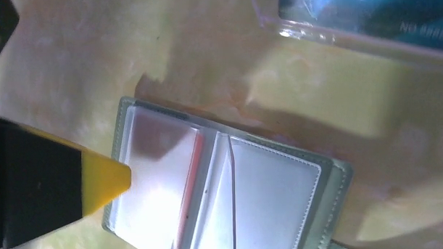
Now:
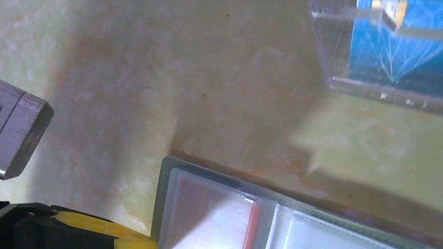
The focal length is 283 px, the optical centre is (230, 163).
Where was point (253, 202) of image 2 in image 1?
[197, 130]
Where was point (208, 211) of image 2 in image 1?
[159, 143]
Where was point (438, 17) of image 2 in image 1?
out of view
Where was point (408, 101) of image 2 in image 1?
[321, 36]
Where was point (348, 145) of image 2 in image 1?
[277, 78]
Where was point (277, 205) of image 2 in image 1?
[217, 132]
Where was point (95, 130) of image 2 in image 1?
[56, 76]
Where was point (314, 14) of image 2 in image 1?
out of view
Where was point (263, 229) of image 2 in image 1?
[206, 155]
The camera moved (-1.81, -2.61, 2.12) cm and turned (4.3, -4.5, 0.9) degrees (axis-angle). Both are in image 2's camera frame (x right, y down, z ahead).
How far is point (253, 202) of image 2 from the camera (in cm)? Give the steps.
In image 1: (197, 130)
Lens distortion: small
With the camera's turn undone = (197, 130) rotated by (-4.3, 4.5, -0.9) degrees = (219, 152)
Parallax in y = 152 − 202 = -50 px
Pixels from centre = 152 − 163 = -11 px
Depth = (focal length × move down − pixels from centre × move ahead) / parallax = (283 × (-2.61) − (-11) × 2.12) / (-50) = (-738.63 − (-23.32)) / (-50) = -715.31 / (-50) = 14.3 cm
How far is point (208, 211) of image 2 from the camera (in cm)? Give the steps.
In image 1: (159, 143)
Lens distortion: small
With the camera's turn undone = (159, 143) rotated by (-4.3, 4.5, -0.9) degrees = (182, 165)
Parallax in y = 165 − 211 = -46 px
Pixels from centre = 165 − 163 = 2 px
Depth = (focal length × move down − pixels from centre × move ahead) / parallax = (283 × (-2.61) − 2 × 2.12) / (-46) = (-738.63 − 4.24) / (-46) = -742.87 / (-46) = 16.1 cm
